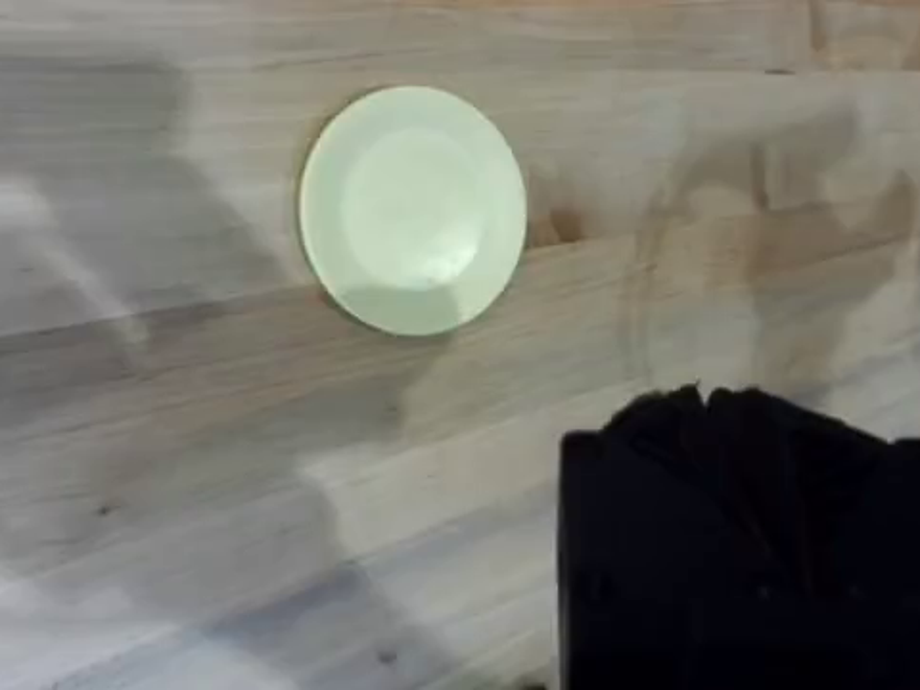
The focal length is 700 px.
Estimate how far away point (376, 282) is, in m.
0.325
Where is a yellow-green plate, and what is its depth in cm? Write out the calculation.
Location: (414, 209)
Edge pixels: (412, 87), (412, 334)
Size in pixels = 334 - 87 = 247 px
True size: about 11.4 cm
Distance from the camera = focal length * true size / size in pixels = 700 * 11.4 / 247 = 32.3 cm
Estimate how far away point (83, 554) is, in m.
0.276
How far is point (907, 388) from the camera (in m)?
0.647
